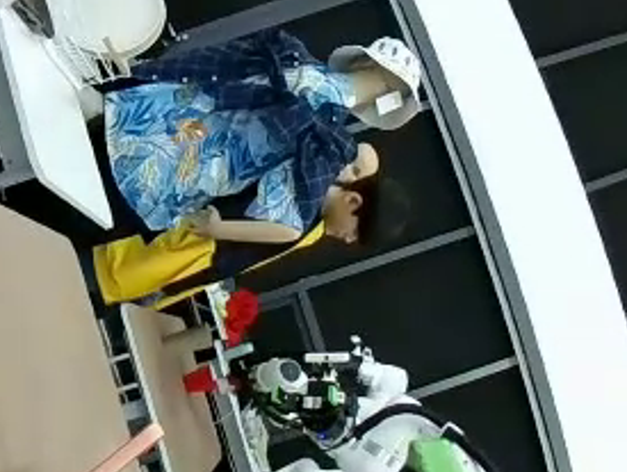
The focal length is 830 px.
Input: What's the depth of the spot at (459,233) in this frame?
Output: 15.8 ft.
Input: What's the depth of the spot at (486,23) in this frame?
Output: 15.2 ft.
Input: What's the depth of the spot at (568,281) in this frame?
Output: 14.8 ft.
Input: What's the depth of the spot at (514,393) in this frame?
Output: 15.8 ft.
